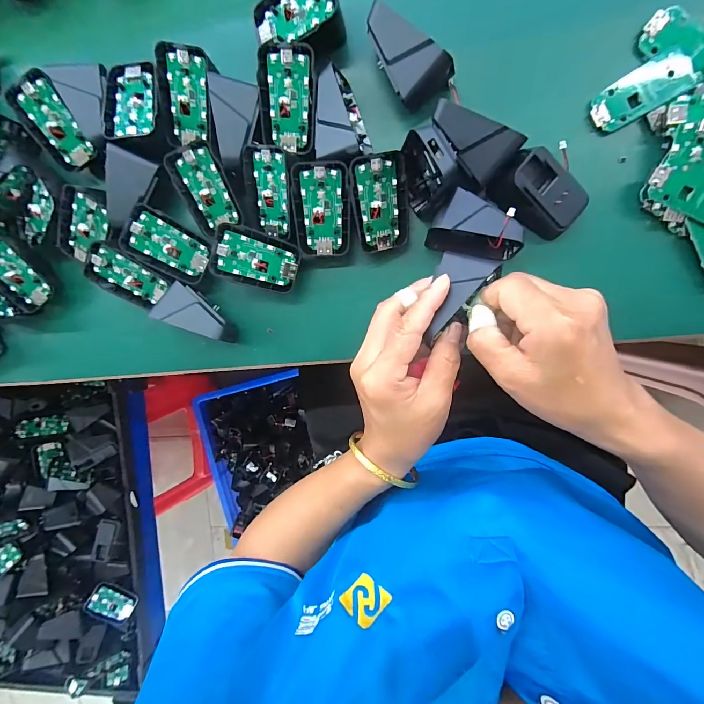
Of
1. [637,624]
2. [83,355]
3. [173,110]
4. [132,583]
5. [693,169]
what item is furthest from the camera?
[132,583]

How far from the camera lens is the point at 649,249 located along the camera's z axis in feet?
0.965

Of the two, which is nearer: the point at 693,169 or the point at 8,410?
the point at 693,169

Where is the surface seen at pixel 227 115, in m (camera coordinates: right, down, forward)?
(-0.095, -0.180, 0.279)

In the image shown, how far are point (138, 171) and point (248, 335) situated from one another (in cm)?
16.0

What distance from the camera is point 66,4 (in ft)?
1.116

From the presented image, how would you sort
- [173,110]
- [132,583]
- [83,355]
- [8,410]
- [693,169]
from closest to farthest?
1. [693,169]
2. [173,110]
3. [83,355]
4. [8,410]
5. [132,583]

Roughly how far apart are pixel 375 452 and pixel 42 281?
350mm

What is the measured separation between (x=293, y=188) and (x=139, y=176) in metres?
0.132

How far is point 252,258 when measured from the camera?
1.014 feet

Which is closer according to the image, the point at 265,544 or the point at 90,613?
the point at 265,544

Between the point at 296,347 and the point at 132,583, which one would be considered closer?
the point at 296,347

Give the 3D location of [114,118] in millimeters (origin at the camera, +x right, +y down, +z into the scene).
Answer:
(-195, -191, 300)

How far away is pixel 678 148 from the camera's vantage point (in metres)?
0.259

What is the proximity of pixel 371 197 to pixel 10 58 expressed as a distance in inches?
14.94

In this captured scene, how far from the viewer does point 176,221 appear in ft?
1.024

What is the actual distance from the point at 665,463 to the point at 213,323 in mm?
332

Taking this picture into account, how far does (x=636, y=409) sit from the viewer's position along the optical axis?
21.6 cm

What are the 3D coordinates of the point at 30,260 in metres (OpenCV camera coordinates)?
(-0.300, -0.085, 0.342)

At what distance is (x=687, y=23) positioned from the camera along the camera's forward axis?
25.7cm

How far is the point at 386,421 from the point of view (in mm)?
247

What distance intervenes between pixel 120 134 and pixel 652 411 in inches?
17.04

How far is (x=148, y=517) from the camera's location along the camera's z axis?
652 mm
